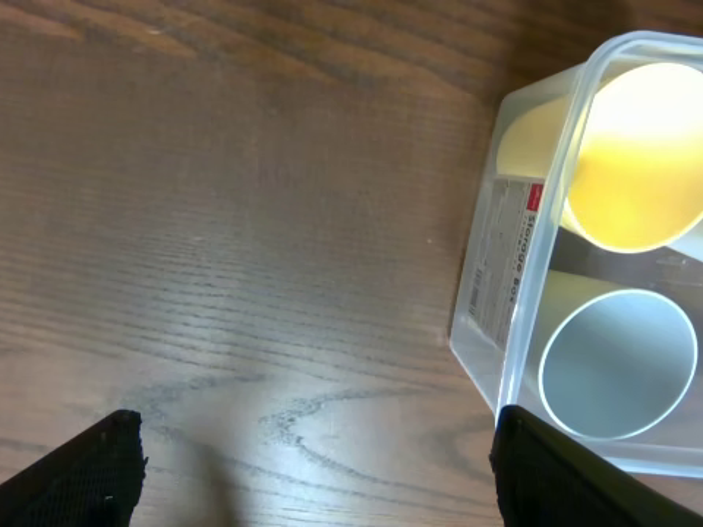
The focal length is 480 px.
Along the camera's viewing axis, the spot at pixel x=50, y=398 is 278 millimeters out.
The estimated distance from the spot at pixel x=577, y=122 to the spot at pixel x=375, y=249 is 131 millimeters.
Measured from the camera, the farther of the spot at pixel x=309, y=177 and the spot at pixel x=577, y=122 is the spot at pixel x=309, y=177.
The vector from the spot at pixel x=309, y=177 to the spot at pixel x=46, y=179 has a length of 148 millimeters.
In terms of distance to the camera, between the spot at pixel x=280, y=82 and the spot at pixel x=419, y=382 the larger belongs to the spot at pixel x=419, y=382.
The estimated depth of the spot at pixel x=375, y=249 from the camera is 292 millimeters.
